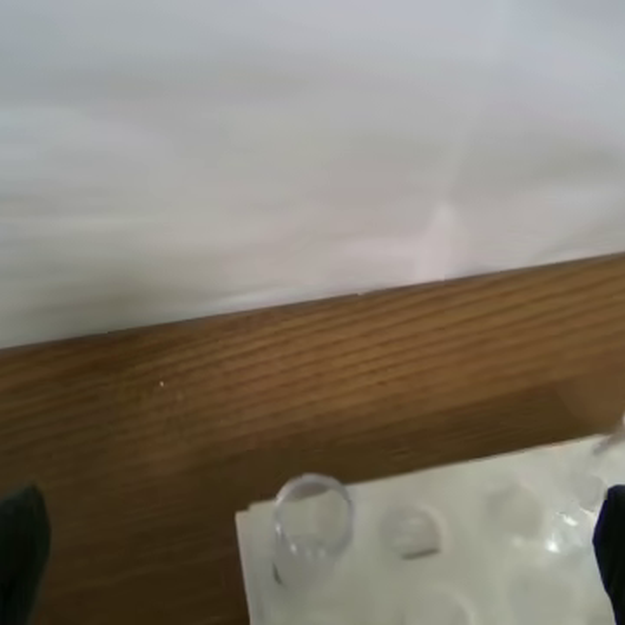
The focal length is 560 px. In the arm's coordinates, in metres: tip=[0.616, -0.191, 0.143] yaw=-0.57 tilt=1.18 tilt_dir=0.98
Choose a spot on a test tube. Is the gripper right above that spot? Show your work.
Test tube: pixel (313, 511)
Spot straight below the gripper: (306, 605)
Offset right in the picture: about 0.001 m
Offset up in the picture: about 0.024 m
Picture right, in the arm's axes = (cos(yaw), sin(yaw)) = (cos(-0.57), sin(-0.57)) = (0.842, -0.540)
Picture up, in the arm's axes = (-sin(yaw), cos(yaw)) = (0.540, 0.842)
Move = offset right * picture right + offset up * picture up = 0.001 * (0.842, -0.540) + 0.024 * (0.540, 0.842) = (0.014, 0.020) m
Goal = tip + move = (0.616, -0.191) + (0.014, 0.020) = (0.630, -0.171) m
Distance to move = sqrt(0.014^2 + 0.020^2) = 0.024 m
Lined up (within 0.02 m)? 0.024 >= 0.02, so no
